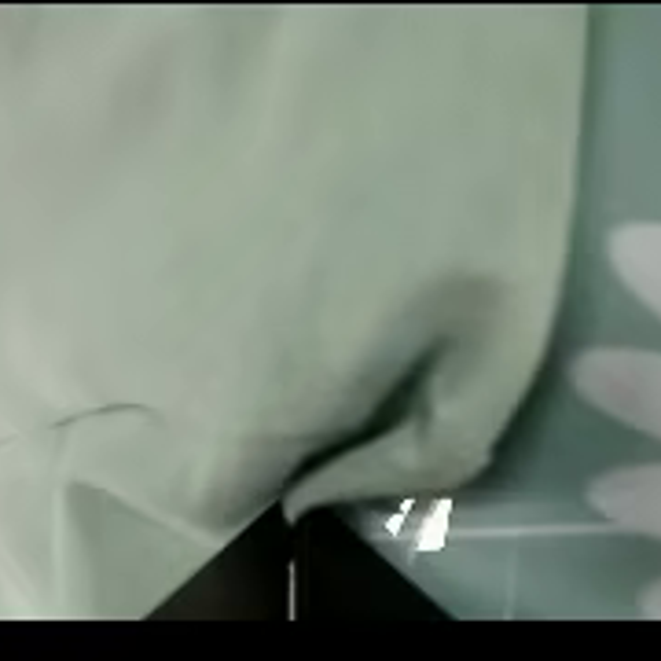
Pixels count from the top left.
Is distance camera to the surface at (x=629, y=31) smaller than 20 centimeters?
Yep
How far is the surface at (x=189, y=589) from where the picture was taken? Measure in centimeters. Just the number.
14.0
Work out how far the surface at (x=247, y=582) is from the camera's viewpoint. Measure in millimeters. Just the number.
143
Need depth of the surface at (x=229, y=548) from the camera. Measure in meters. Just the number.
0.158
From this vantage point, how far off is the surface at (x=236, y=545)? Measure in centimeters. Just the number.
16.1
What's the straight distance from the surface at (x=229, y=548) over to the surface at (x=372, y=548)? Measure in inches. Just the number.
1.1
